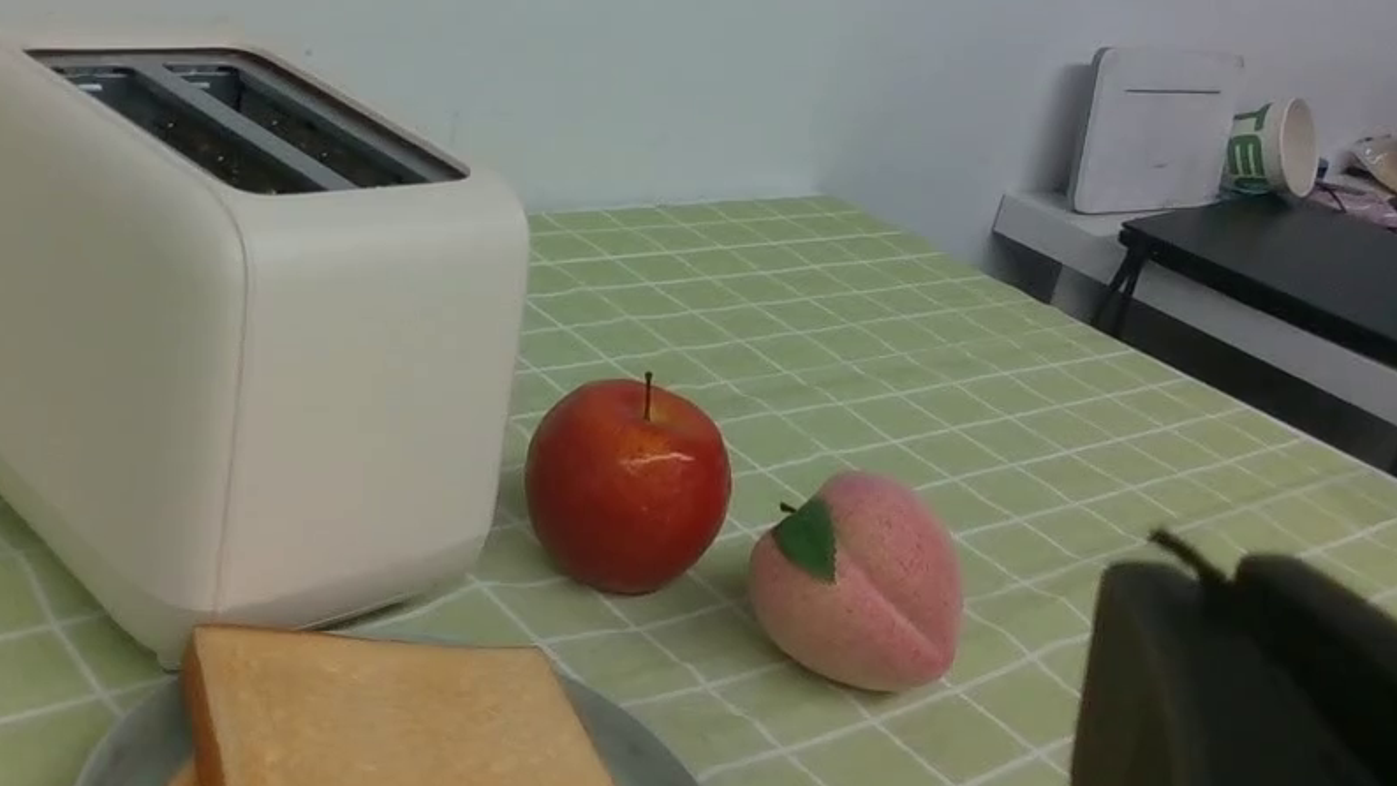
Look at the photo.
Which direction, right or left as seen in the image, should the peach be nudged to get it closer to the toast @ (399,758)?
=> left
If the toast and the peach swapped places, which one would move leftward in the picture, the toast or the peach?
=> the peach
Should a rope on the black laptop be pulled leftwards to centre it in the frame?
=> yes
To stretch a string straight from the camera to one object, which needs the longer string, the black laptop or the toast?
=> the black laptop
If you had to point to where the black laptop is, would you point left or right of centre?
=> right
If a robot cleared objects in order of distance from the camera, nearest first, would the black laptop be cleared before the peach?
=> no
